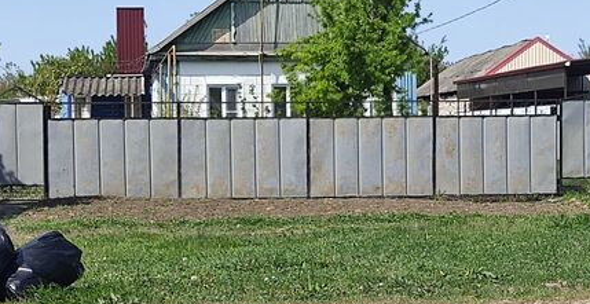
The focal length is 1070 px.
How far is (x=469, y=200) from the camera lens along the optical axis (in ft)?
78.4

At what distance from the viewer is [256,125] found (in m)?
23.2

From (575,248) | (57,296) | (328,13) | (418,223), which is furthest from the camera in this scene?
(328,13)

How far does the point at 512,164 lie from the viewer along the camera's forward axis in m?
24.3

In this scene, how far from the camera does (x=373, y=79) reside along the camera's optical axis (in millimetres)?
27289

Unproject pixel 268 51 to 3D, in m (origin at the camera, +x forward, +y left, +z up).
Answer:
(35.95, 0.88, 3.38)

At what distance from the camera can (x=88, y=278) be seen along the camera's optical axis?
1228 cm

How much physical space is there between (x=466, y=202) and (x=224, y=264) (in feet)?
35.9

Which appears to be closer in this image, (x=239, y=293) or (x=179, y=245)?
(x=239, y=293)

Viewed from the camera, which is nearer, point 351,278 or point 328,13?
point 351,278

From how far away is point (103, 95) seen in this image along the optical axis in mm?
39656

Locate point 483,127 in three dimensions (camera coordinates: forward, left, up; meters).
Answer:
(24.12, -4.24, 0.56)

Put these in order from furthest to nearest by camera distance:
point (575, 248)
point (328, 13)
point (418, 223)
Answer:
point (328, 13), point (418, 223), point (575, 248)

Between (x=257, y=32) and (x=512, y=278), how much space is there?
25164mm

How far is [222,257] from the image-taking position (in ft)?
46.8

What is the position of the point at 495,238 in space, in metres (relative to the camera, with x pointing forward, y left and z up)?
(16.47, -3.09, -1.33)

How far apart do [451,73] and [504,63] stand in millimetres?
4736

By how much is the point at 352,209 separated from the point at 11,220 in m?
6.73

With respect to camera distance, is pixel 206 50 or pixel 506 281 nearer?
pixel 506 281

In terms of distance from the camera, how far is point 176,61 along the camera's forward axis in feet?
115

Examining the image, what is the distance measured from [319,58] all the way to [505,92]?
1470 cm

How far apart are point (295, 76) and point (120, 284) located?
1859cm

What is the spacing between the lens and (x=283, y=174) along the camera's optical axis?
23.4 m
